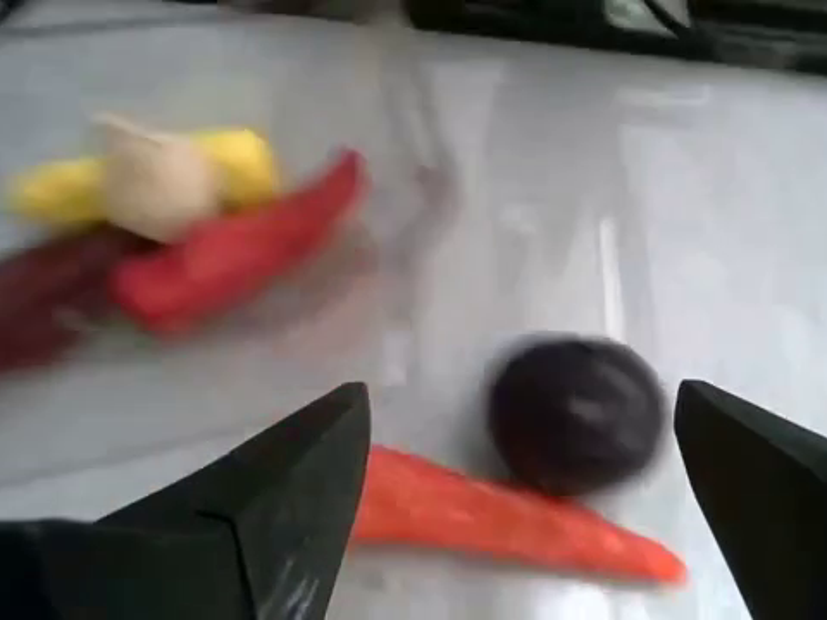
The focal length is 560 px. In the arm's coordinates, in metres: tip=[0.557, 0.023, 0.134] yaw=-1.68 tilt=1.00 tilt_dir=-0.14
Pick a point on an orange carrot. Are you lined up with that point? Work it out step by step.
Orange carrot: pixel (428, 507)
Spot straight below the gripper: (485, 539)
Gap right in the image: about -0.020 m
Gap up in the image: about 0.008 m
Image right, in the arm's axes = (cos(yaw), sin(yaw)) = (cos(-1.68), sin(-1.68)) = (-0.109, -0.994)
Image up, in the arm's axes = (-sin(yaw), cos(yaw)) = (0.994, -0.109)
Move = gap right * image right + gap up * image up = -0.020 * (-0.109, -0.994) + 0.008 * (0.994, -0.109) = (0.010, 0.019) m
New position = tip + move = (0.557, 0.023) + (0.010, 0.019) = (0.567, 0.042) m
Distance to move = sqrt(0.010^2 + 0.019^2) = 0.021 m
Lined up (within 0.02 m)? 0.021 >= 0.02, so no
